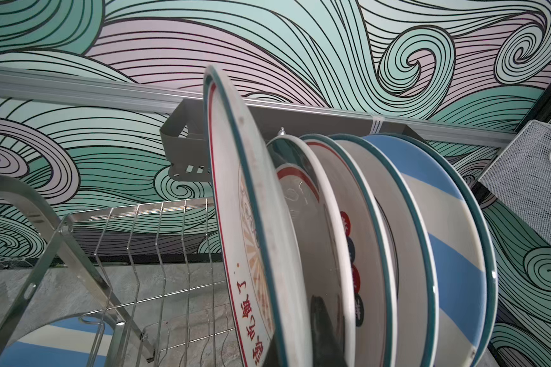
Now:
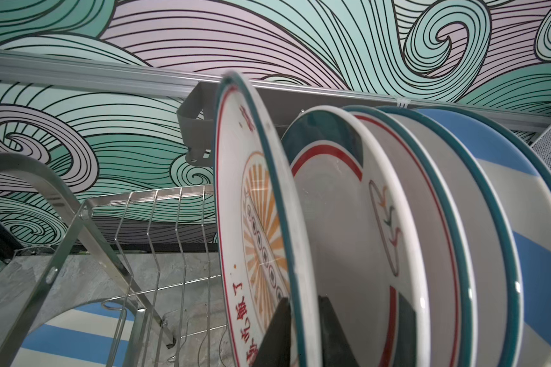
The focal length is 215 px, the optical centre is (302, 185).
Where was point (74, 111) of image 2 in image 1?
[55, 124]
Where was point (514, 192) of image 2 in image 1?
[447, 211]
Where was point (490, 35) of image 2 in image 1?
[455, 61]
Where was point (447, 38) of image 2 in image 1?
[417, 63]
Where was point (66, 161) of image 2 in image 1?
[46, 172]
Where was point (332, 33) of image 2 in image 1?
[311, 55]
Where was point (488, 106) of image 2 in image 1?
[456, 123]
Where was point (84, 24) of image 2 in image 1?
[69, 42]
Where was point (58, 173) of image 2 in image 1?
[36, 185]
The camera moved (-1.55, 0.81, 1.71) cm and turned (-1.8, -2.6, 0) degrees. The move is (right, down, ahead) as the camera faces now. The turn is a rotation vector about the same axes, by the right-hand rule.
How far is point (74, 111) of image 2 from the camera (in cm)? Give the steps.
Same point in image 1: (55, 124)
Lens distortion: small
With the camera's turn undone = (55, 124) rotated by (1.8, 2.6, 0) degrees = (74, 120)
Parallax in y = 120 - 111 = 9 px, too small to triangulate
Depth ~ 36.0 cm
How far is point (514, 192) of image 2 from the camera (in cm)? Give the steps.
Same point in image 1: (447, 211)
Lens distortion: small
With the camera's turn undone = (447, 211) rotated by (1.8, 2.6, 0) degrees = (461, 205)
Parallax in x = 461 - 514 = -53 px
Pixels from centre = 461 - 302 = 159 px
Depth = (focal length * move right - pixels from centre * move ahead) / parallax = (215 * (-1.55) - 159 * 1.71) / (-53) = (-333.25 - 271.89) / (-53) = -605.14 / (-53) = 11.4 cm
